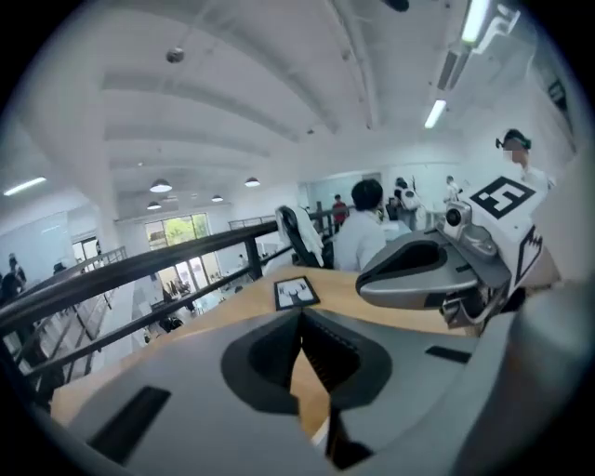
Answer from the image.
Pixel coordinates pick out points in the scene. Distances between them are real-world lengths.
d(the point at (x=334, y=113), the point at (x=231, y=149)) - 10.7 ft
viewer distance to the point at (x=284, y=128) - 12.0 ft
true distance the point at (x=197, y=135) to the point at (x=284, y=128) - 8.3 ft
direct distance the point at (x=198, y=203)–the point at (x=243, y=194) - 6.7 ft
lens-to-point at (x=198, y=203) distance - 17.3 ft
